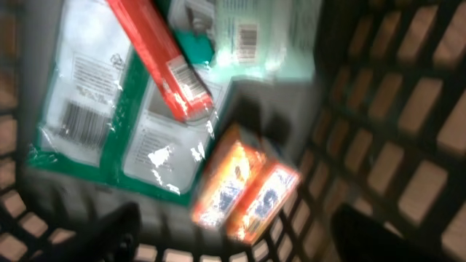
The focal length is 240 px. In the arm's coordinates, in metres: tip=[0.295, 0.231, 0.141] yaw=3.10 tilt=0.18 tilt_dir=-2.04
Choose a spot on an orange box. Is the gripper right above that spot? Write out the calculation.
Orange box: at (264, 197)
Spot straight below the gripper: (223, 130)
Offset right in the image ≈ 0.030 m
Offset up in the image ≈ -0.042 m
Image right, in the arm's axes = (cos(yaw), sin(yaw)) = (cos(3.10), sin(3.10)) = (-0.999, 0.042)
Image up, in the arm's axes = (-sin(yaw), cos(yaw)) = (-0.042, -0.999)
Move = offset right × image right + offset up × image up = 0.030 × (-0.999, 0.042) + (-0.042) × (-0.042, -0.999) = (-0.028, 0.043) m
Target = tip + move = (0.295, 0.231) + (-0.028, 0.043) = (0.267, 0.274) m
Distance to move = √((-0.028)² + 0.043²) = 0.051 m
Lined up (within 0.02 m)? 0.051 ≥ 0.02, so no
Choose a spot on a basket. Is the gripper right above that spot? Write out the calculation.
Basket: at (379, 116)
Spot straight below the gripper: (223, 130)
Offset right in the image ≈ 0.094 m
Offset up in the image ≈ 0.028 m
Image right, in the arm's axes = (cos(yaw), sin(yaw)) = (cos(3.10), sin(3.10)) = (-0.999, 0.042)
Image up, in the arm's axes = (-sin(yaw), cos(yaw)) = (-0.042, -0.999)
Move = offset right × image right + offset up × image up = 0.094 × (-0.999, 0.042) + 0.028 × (-0.042, -0.999) = (-0.095, -0.024) m
Target = tip + move = (0.295, 0.231) + (-0.095, -0.024) = (0.200, 0.207) m
Distance to move = √((-0.095)² + (-0.024)²) = 0.098 m
Lined up (within 0.02 m)? 0.098 ≥ 0.02, so no
